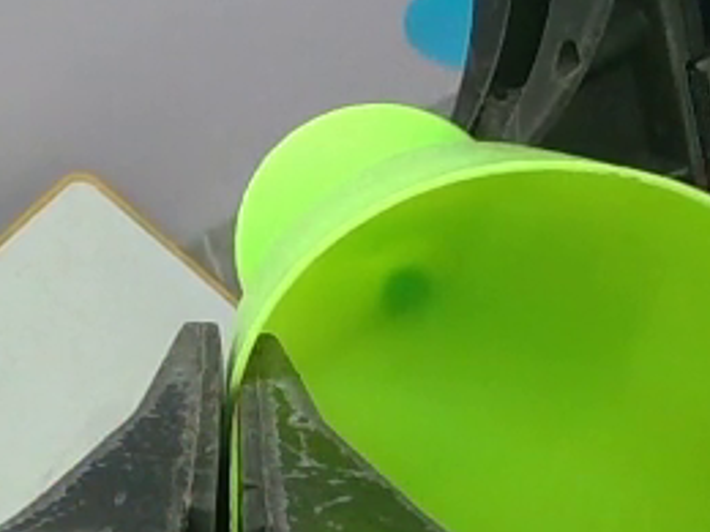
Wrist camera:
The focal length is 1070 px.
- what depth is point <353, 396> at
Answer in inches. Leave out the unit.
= 7
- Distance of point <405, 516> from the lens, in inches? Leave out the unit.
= 3
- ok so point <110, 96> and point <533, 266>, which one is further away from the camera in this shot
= point <110, 96>
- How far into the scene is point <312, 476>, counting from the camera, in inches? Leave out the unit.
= 4
